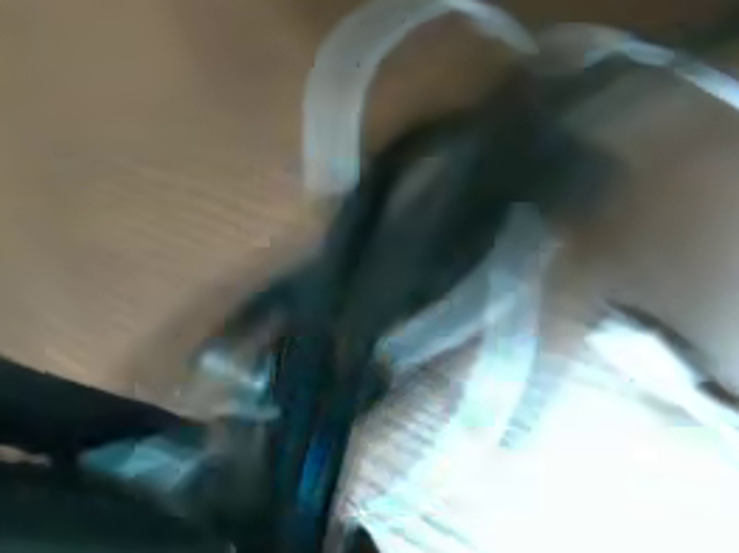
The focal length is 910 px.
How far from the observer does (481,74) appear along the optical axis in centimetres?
24.6

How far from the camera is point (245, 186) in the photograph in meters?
0.29

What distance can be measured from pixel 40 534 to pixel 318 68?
182mm

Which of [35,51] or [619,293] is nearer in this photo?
[619,293]

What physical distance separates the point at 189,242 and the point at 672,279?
6.22 inches

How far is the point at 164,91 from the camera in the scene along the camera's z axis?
0.31m

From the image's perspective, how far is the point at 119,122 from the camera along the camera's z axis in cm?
32.3

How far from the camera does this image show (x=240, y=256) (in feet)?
0.98

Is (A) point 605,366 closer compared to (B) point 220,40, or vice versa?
(A) point 605,366

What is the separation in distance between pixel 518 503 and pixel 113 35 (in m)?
0.21

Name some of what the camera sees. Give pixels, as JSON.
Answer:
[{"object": "black cable", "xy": [313, 405]}]

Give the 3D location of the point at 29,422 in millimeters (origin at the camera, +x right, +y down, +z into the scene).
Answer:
(-52, 22, 133)

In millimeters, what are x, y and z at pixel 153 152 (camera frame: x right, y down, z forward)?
(-76, -44, 316)

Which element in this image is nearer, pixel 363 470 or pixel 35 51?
pixel 363 470

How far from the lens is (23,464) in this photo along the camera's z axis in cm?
13.1

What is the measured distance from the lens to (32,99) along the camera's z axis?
35.0 cm

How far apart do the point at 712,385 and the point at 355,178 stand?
0.364 feet

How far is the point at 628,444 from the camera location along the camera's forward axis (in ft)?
0.77
